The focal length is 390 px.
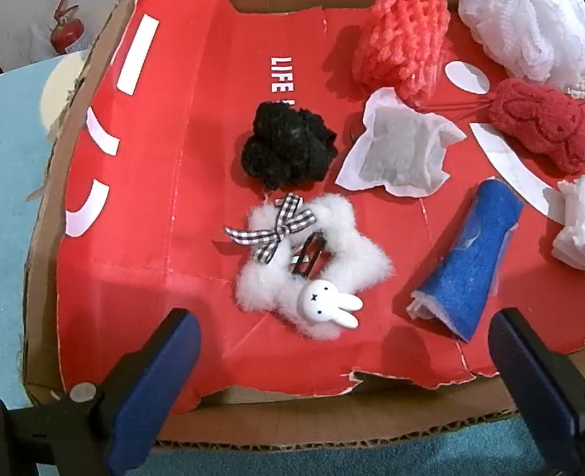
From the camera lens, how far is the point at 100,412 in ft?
0.231

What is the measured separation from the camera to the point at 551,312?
0.480ft

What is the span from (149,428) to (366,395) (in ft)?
0.270

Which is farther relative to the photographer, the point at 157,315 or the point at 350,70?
the point at 350,70

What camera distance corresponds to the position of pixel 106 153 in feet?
0.505

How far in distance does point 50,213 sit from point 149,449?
8.1 cm

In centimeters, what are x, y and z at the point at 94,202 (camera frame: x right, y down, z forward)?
(-8.2, -1.3, 14.4)

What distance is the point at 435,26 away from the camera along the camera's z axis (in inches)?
6.71

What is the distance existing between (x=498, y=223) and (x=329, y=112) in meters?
0.107

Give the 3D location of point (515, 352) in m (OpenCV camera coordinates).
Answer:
(0.056, 0.031, 0.086)

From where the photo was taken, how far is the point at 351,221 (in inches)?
6.35

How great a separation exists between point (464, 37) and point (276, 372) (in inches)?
9.78

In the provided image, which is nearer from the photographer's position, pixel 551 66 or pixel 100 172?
pixel 100 172

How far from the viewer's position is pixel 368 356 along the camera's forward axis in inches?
5.60

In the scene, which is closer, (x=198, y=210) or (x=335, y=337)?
(x=335, y=337)

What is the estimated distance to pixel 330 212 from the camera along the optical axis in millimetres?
161

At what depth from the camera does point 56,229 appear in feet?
0.374

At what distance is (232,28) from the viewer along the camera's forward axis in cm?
23.1

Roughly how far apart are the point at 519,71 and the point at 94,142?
0.781 feet

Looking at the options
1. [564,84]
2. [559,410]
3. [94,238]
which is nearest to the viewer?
[559,410]

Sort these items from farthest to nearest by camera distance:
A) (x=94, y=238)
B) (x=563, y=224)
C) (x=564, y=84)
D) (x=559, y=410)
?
1. (x=564, y=84)
2. (x=563, y=224)
3. (x=94, y=238)
4. (x=559, y=410)

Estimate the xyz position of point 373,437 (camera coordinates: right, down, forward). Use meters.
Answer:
(0.022, 0.058, 0.101)
